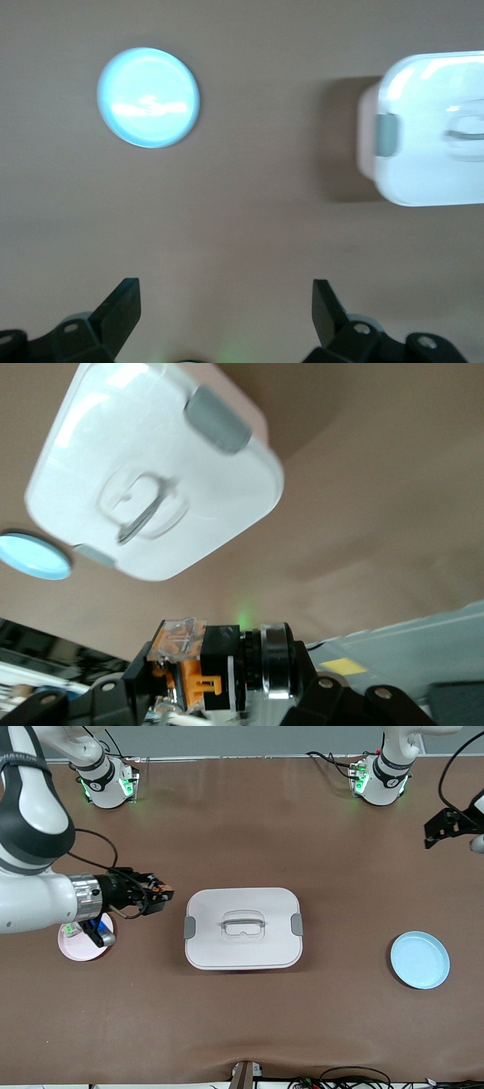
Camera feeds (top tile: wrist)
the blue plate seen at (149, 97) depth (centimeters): 57.0
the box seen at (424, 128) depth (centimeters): 45.4
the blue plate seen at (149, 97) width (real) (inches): 7.8
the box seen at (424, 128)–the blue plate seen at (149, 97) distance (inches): 19.2
